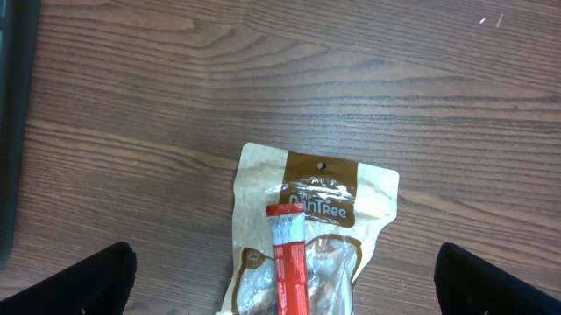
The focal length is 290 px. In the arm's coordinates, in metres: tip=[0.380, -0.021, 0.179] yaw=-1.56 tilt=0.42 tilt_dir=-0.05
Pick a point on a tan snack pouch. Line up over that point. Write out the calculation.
Tan snack pouch: pixel (345, 189)
Where the gripper would land: (275, 189)
Offset right in the image: about 0.066 m
Offset up in the image: about -0.001 m
Image right, in the arm's axes = (cos(yaw), sin(yaw)) = (cos(-1.56), sin(-1.56)) = (0.011, -1.000)
Image up, in the arm's axes = (-sin(yaw), cos(yaw)) = (1.000, 0.011)
Move = offset right * image right + offset up * image up = 0.066 * (0.011, -1.000) + (-0.001) * (1.000, 0.011) = (0.000, -0.066) m
Target = tip + move = (0.380, -0.021) + (0.000, -0.066) = (0.380, -0.087) m
Length of the move = sqrt(0.000^2 + (-0.066)^2) = 0.066 m
Lined up already (within 0.02 m)? 0.066 >= 0.02, so no
